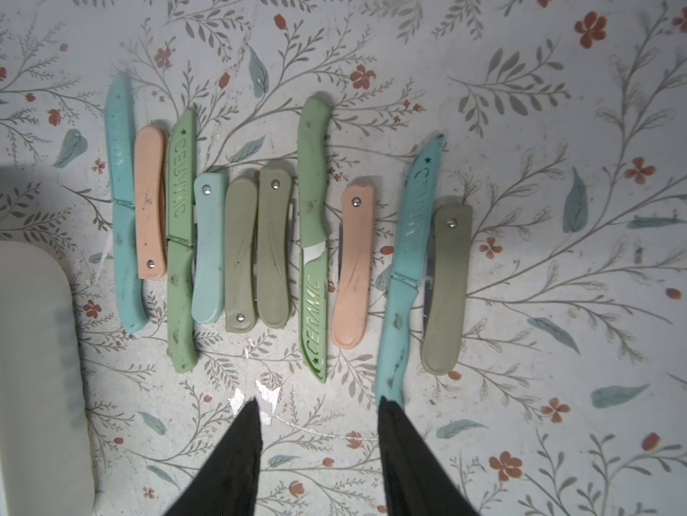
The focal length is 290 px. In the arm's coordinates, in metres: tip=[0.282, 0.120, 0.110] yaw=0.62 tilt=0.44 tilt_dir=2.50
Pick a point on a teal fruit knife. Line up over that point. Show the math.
Teal fruit knife: pixel (421, 181)
Spot straight below the gripper: (347, 331)
Offset right in the picture ~ 0.045 m
Offset up in the picture ~ 0.090 m
Picture right, in the arm's axes = (cos(yaw), sin(yaw)) = (cos(0.62), sin(0.62)) = (0.814, 0.581)
Picture up, in the arm's axes = (-sin(yaw), cos(yaw)) = (-0.581, 0.814)
Move = offset right * picture right + offset up * picture up = 0.045 * (0.814, 0.581) + 0.090 * (-0.581, 0.814) = (-0.016, 0.099) m
Target = tip + move = (0.282, 0.120) + (-0.016, 0.099) = (0.266, 0.219) m
Length of the move = sqrt((-0.016)**2 + 0.099**2) = 0.100 m
Lined up before the move (within 0.02 m)? 0.100 >= 0.02, so no
